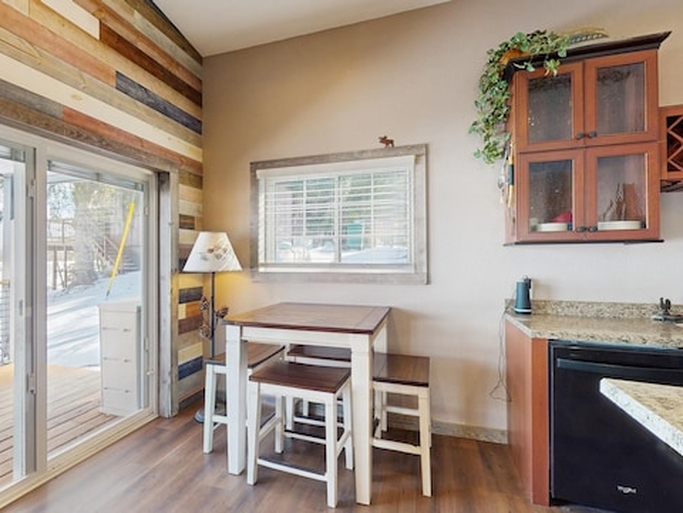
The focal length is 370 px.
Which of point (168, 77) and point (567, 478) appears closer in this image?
point (567, 478)

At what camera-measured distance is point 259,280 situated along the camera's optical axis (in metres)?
3.10

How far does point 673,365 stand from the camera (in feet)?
5.84

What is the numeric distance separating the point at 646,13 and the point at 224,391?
406 cm

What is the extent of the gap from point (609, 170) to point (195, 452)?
3026 mm

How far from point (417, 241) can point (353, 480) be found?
5.27 feet

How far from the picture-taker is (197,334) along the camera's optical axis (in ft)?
10.3

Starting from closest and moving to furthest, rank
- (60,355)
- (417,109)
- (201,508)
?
(201,508) → (60,355) → (417,109)

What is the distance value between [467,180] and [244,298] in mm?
2021

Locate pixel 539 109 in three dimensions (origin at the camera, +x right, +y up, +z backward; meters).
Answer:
(1.15, 0.86, -2.26)

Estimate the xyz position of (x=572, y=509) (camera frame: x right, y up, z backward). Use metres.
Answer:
(1.16, -1.28, -1.96)

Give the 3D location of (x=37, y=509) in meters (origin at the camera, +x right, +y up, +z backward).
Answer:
(-1.54, -1.28, -1.75)

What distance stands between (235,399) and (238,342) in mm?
345

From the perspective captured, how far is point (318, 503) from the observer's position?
1.92m

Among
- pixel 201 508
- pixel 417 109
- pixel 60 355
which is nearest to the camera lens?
pixel 201 508

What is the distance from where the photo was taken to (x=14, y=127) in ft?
5.86

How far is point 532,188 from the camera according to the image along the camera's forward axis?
2.27 m

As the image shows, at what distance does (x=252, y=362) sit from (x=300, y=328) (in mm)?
541

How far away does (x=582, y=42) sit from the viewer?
2399 mm

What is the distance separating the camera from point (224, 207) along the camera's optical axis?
3.22 m

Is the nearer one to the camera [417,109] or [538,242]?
[538,242]

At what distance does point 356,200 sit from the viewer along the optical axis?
9.62 feet

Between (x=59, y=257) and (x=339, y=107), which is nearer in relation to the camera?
(x=59, y=257)
